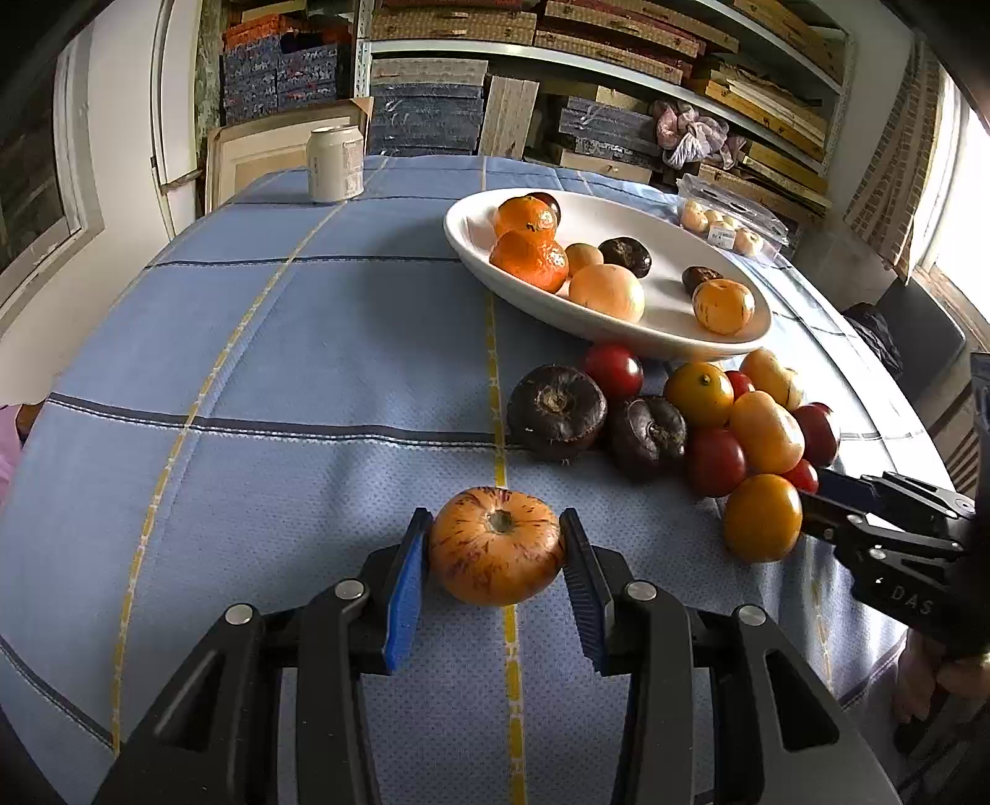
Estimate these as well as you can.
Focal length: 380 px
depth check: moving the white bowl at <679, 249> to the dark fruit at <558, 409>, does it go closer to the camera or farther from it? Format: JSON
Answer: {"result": "closer"}
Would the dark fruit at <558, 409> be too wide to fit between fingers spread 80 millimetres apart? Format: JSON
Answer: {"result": false}
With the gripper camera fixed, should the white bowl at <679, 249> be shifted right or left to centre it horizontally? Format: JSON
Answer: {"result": "left"}
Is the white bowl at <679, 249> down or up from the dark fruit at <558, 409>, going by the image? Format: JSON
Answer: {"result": "up"}
